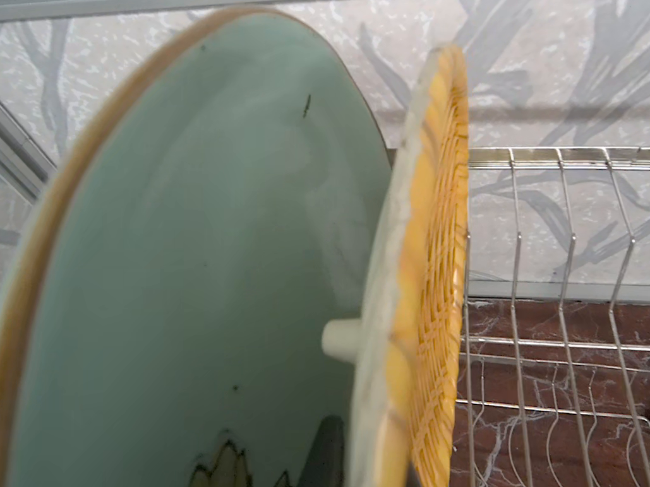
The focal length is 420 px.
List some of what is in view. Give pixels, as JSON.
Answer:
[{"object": "teal plate", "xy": [186, 317]}, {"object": "orange plate", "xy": [434, 282]}]

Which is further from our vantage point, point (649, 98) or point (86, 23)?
point (86, 23)

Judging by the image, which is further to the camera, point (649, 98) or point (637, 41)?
point (649, 98)

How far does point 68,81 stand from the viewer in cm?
40.7

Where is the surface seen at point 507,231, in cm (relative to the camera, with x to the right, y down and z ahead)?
(21.4, -1.4, 47.9)

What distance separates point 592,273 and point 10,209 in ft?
2.229

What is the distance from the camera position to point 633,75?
1.016ft

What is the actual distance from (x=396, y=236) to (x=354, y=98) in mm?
88

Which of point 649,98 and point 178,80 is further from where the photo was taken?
point 649,98

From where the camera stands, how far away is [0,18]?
13.45 inches

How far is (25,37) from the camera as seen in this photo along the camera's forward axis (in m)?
0.374

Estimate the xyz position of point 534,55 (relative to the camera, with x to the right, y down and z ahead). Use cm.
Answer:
(16.6, -13.9, 31.2)

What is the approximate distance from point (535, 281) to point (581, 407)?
147 mm

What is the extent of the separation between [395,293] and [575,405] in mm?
469

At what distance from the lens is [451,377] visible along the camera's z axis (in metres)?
0.194

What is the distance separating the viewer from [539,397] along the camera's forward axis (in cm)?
45.2

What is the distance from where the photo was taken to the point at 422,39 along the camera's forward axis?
317mm

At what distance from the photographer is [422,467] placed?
14.7 centimetres
